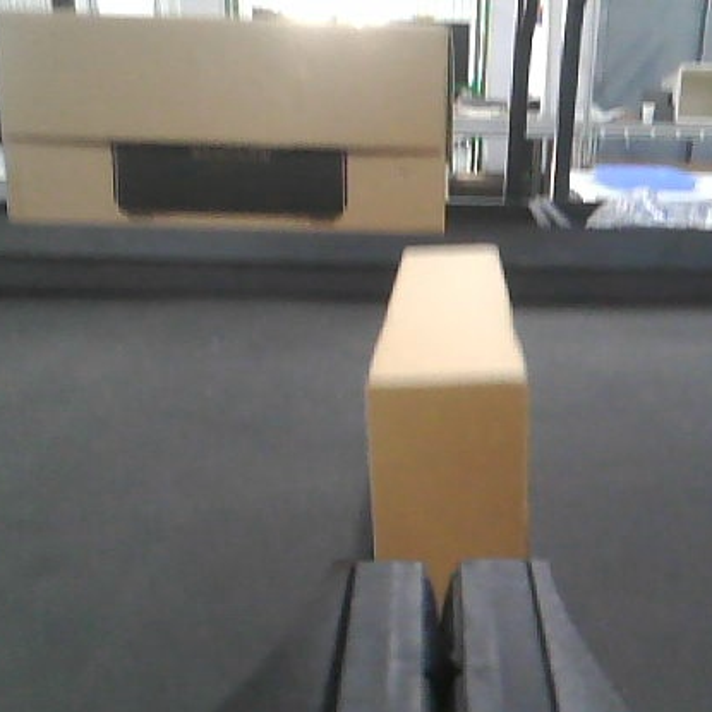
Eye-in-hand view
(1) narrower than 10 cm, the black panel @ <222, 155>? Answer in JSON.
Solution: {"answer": true}
